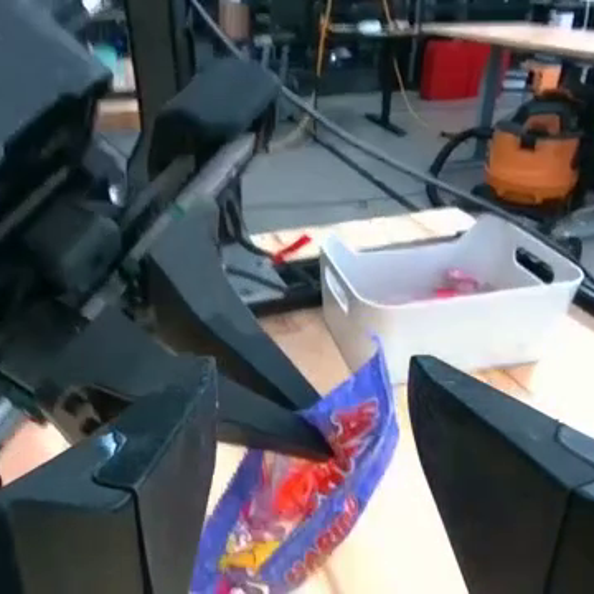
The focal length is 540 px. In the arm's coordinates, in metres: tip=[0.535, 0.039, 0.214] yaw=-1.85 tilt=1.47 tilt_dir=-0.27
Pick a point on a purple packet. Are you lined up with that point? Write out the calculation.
Purple packet: at (291, 504)
Where the gripper would land if lowered straight down: below the image
Gap right in the image ≈ -0.007 m
Gap up in the image ≈ 0.019 m
Image right, in the arm's axes = (cos(yaw), sin(yaw)) = (cos(-1.85), sin(-1.85)) = (-0.276, -0.961)
Image up, in the arm's axes = (-sin(yaw), cos(yaw)) = (0.961, -0.276)
Move = gap right × image right + gap up × image up = -0.007 × (-0.276, -0.961) + 0.019 × (0.961, -0.276) = (0.020, 0.001) m
Goal = tip + move = (0.535, 0.039) + (0.020, 0.001) = (0.555, 0.040) m
Distance to move = √(0.020² + 0.001²) = 0.02002 m
Lined up (within 0.02 m)? 0.02002 ≥ 0.02, so no
